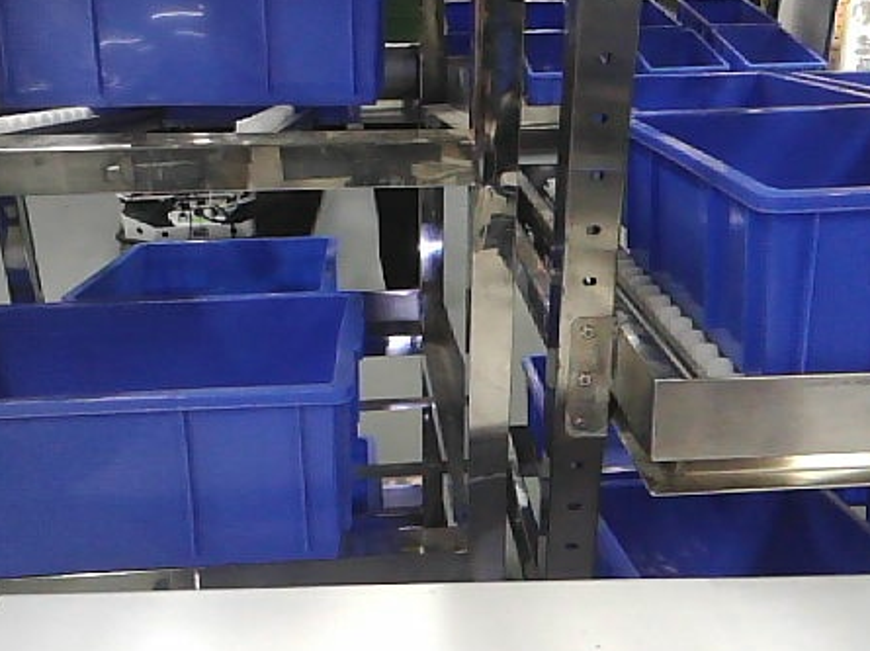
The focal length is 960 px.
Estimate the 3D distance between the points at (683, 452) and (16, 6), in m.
0.883
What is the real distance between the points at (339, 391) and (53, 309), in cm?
49.7
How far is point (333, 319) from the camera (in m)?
1.169
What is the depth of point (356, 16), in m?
1.122
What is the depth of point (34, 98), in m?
1.120
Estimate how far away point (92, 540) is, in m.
0.877
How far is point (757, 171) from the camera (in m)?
1.170
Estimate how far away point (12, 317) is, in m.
1.148
